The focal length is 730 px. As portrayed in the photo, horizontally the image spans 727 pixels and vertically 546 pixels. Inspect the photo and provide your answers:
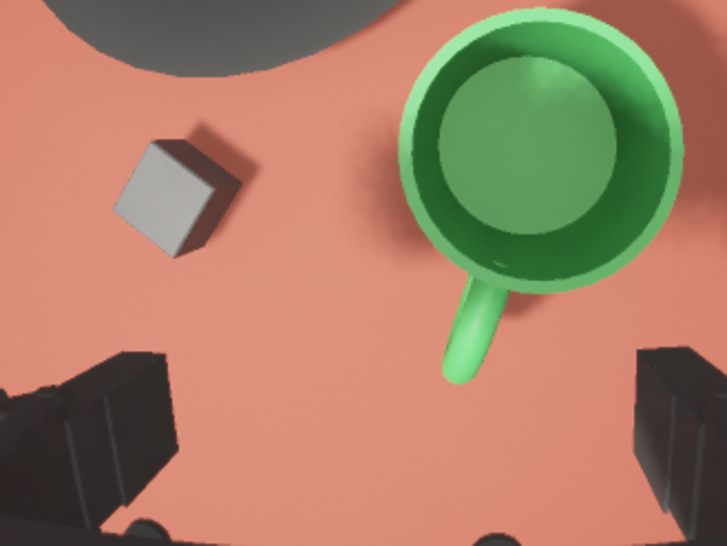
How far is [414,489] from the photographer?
10.52 inches

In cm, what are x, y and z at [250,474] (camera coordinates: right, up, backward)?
(-4.5, -7.9, -27.8)

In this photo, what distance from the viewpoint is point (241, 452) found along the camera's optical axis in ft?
0.91

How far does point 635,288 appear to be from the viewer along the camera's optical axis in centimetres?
23.8

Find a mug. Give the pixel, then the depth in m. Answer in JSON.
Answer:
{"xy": [535, 162], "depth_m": 0.233}

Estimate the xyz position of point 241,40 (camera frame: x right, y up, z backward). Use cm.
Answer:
(-4.2, 7.6, -23.4)

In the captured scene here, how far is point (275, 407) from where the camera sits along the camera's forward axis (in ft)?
0.89

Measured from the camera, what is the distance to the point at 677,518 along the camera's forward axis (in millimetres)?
101

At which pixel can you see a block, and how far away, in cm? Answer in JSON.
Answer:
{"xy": [175, 195], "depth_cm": 23.2}

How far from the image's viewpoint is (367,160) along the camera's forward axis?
0.809ft

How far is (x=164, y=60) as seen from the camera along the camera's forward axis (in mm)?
239

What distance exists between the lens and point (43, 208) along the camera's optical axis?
0.27m
